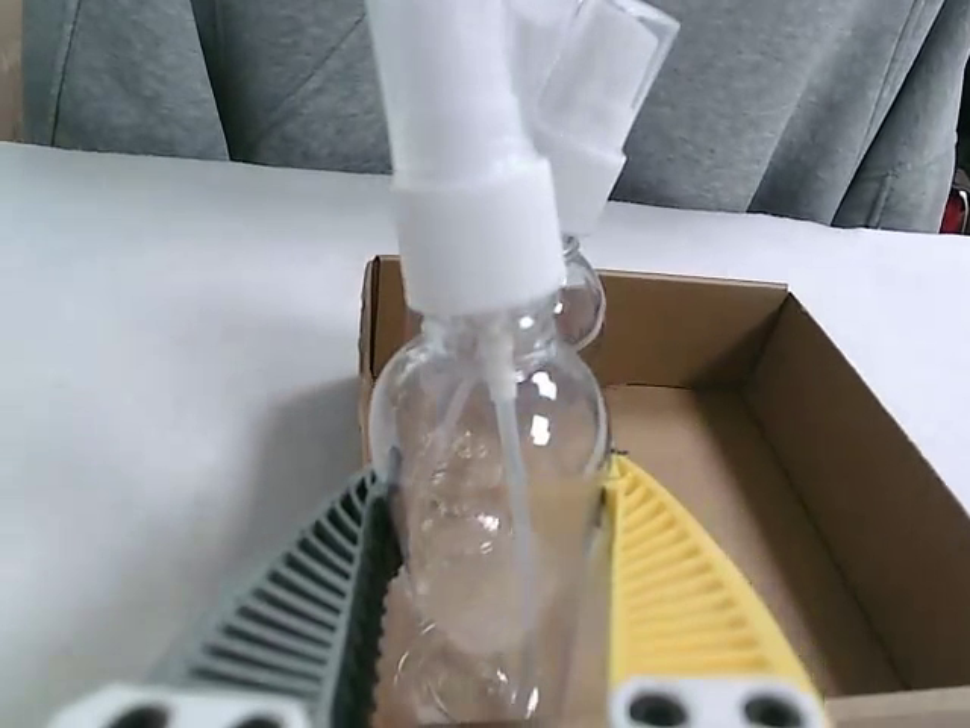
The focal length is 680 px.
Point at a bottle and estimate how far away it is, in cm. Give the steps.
Position in the image: (490, 428)
Opposite edges: (390, 360), (581, 360)
Size in pixels = 581 - 390 = 191 px
True size ~ 3.1 cm
Depth = focal length * true size / size in pixels = 680 * 3.1 / 191 = 11.0 cm
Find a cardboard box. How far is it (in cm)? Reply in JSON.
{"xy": [735, 401], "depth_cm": 30.1}
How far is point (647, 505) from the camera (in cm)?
11.0
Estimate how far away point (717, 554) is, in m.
0.098
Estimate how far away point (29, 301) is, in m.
0.284
